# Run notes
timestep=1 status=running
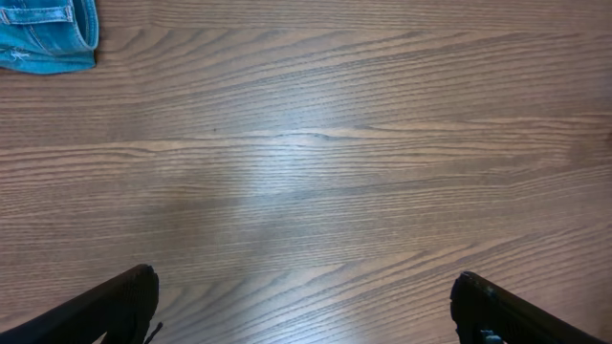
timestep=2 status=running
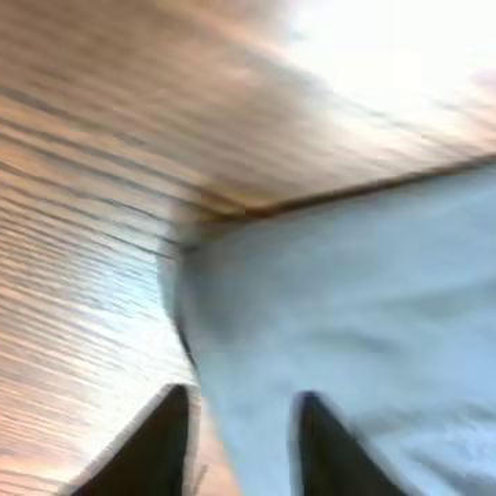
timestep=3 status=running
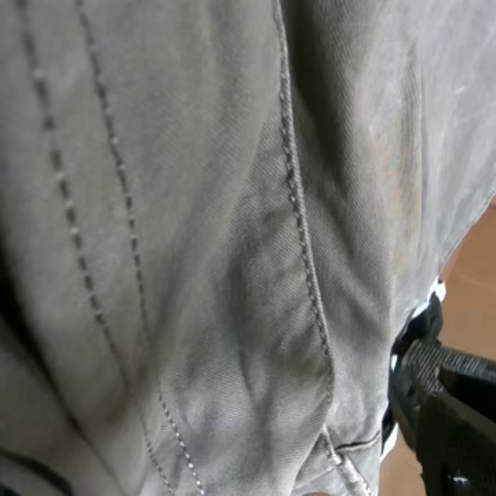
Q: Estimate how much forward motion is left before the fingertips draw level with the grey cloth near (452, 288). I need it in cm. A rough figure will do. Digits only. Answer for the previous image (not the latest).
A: 7
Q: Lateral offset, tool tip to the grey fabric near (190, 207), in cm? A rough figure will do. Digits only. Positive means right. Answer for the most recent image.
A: -1
